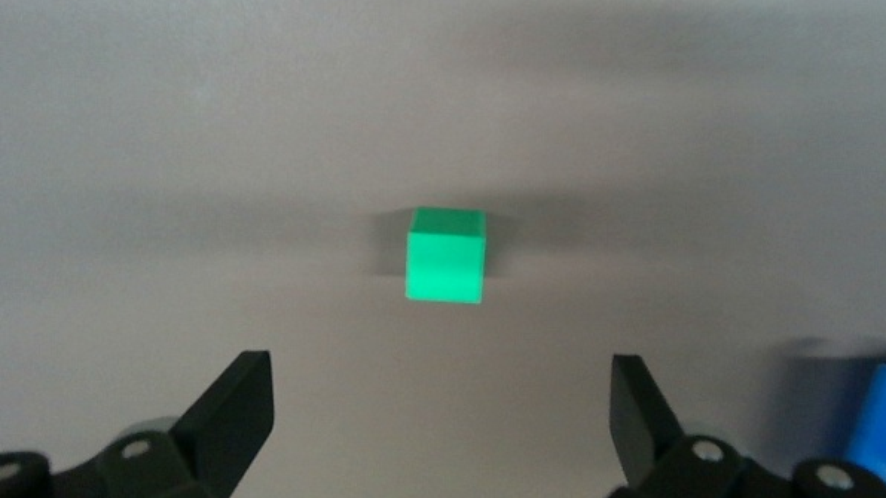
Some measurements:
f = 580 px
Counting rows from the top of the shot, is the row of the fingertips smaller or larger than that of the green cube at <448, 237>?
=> The row number is larger for the fingertips.
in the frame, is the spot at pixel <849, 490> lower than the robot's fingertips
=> Yes.
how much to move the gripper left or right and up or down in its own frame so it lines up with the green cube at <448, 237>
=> It's 4mm to the left and 26mm up.
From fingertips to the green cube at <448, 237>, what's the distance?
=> I'd put it at 98mm.
